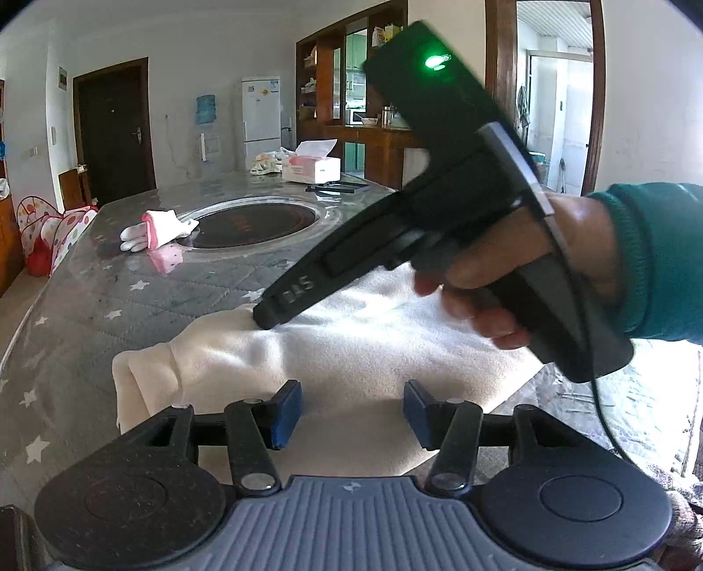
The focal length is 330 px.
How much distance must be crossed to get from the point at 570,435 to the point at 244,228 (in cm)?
48.8

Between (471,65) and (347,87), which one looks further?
(347,87)

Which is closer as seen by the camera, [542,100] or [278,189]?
[278,189]

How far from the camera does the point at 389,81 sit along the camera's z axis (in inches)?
3.77

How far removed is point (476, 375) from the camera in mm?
182

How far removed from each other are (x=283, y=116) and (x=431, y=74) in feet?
14.947

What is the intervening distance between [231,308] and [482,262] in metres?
0.217

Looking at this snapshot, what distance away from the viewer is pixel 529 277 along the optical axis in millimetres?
128

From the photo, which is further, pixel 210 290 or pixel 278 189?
pixel 278 189

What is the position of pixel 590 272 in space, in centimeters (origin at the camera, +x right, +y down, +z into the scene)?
(10.4, -1.6, 11.6)

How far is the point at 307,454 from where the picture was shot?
0.458ft

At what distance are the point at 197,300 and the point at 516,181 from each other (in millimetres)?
281

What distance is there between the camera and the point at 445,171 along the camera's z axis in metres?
0.102

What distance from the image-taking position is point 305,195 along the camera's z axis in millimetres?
626

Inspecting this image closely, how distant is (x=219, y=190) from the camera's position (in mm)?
708

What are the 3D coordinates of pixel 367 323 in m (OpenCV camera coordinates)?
(0.009, 0.010, 0.224)

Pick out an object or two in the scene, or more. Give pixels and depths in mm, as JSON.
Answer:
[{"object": "tissue box", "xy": [310, 165], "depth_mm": 679}, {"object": "cream garment", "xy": [352, 343], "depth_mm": 202}]

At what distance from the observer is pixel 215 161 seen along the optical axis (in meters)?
3.661
